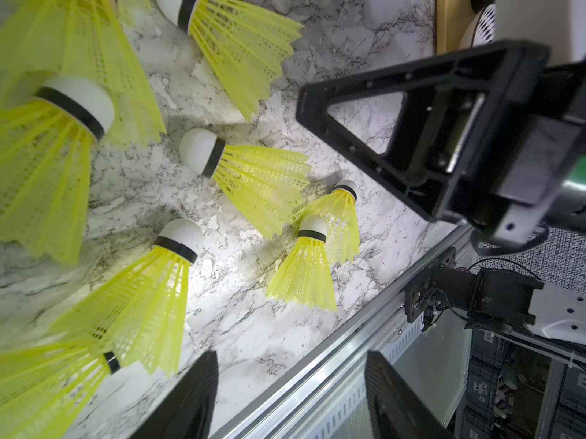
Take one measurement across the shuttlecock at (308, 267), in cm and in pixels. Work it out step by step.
Actual span ≈ 7.3 cm
Endpoints: (301, 303), (319, 216)
Span in the image = √((319 − 301)² + (303 − 216)²) = 89 px
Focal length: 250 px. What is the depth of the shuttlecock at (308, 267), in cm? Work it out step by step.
Distance from the camera = focal length × actual span ÷ span in the image = 250 × 7.3 ÷ 89 = 20.5 cm
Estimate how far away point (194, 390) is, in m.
0.072
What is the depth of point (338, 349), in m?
0.308
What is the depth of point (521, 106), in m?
0.086
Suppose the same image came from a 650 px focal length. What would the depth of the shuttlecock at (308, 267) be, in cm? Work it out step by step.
Distance from the camera = focal length × actual span ÷ span in the image = 650 × 7.3 ÷ 89 = 53.3 cm
